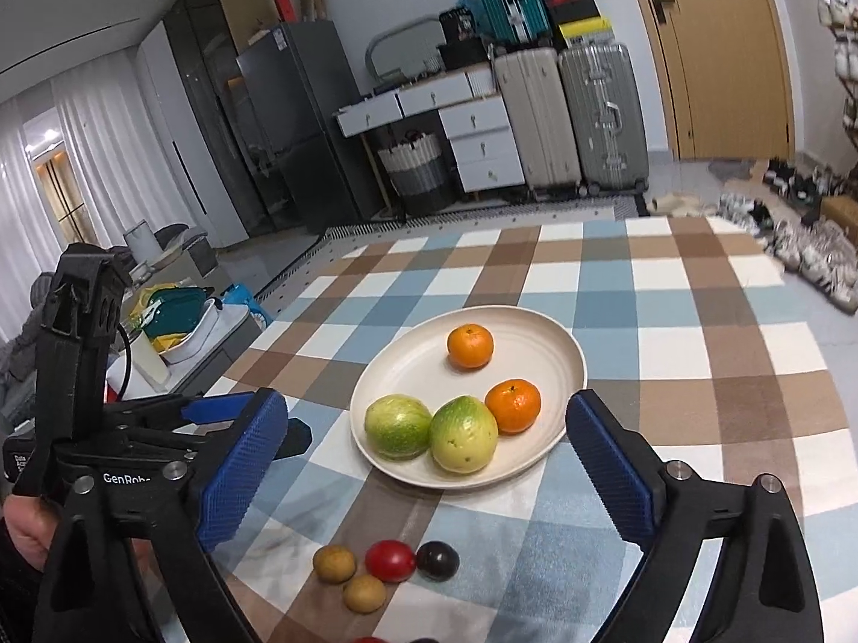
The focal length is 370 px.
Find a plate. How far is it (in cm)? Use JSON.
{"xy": [535, 349], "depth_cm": 32.1}
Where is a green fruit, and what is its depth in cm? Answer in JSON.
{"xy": [461, 428], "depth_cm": 22.5}
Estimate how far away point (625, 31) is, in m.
1.430
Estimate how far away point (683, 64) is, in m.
1.389
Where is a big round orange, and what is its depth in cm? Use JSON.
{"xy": [511, 400], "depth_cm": 24.8}
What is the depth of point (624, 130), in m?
1.394
